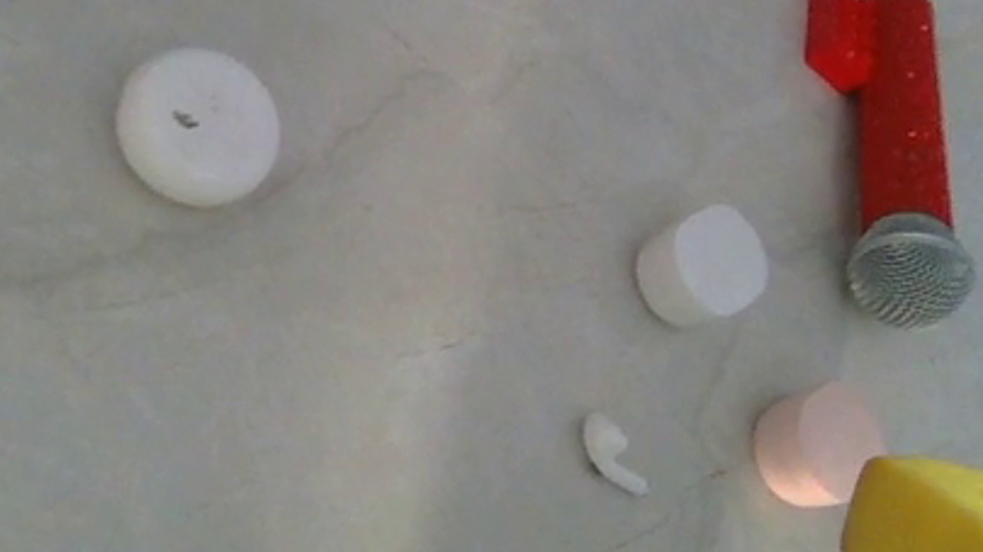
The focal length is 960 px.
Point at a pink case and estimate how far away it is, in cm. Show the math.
Position in the image: (818, 443)
Edges: (800, 394), (837, 505)
Size in the image = √((837 - 800)² + (505 - 394)²) = 117 px
Physical size ≈ 4.1 cm
Depth = focal length · physical size / size in the image = 960 · 4.1 / 117 = 33.6 cm
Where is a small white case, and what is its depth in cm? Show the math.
Position in the image: (704, 266)
Edges: (677, 221), (725, 316)
Size in the image = √((725 - 677)² + (316 - 221)²) = 106 px
Physical size ≈ 4.0 cm
Depth = focal length · physical size / size in the image = 960 · 4.0 / 106 = 36.2 cm
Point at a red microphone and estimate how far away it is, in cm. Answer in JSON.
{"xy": [899, 149], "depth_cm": 47.5}
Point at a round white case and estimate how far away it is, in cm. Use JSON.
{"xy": [198, 127], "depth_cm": 27.3}
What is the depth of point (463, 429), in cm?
30.4
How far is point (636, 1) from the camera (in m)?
0.457
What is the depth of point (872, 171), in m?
0.474
